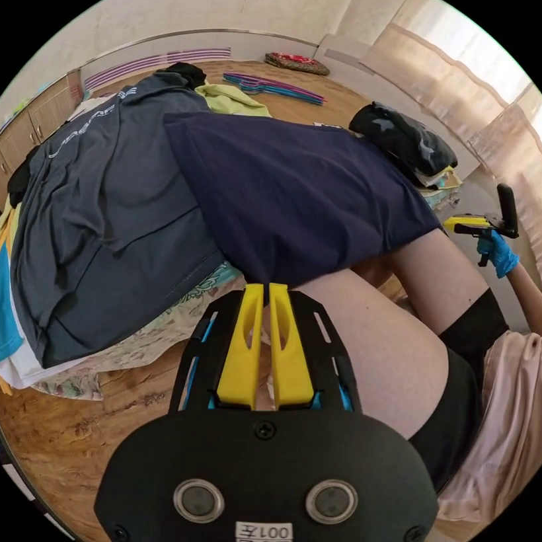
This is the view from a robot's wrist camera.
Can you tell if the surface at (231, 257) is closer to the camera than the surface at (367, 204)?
yes
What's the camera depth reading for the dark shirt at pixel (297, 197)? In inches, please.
8.7
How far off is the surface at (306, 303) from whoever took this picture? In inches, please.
4.0
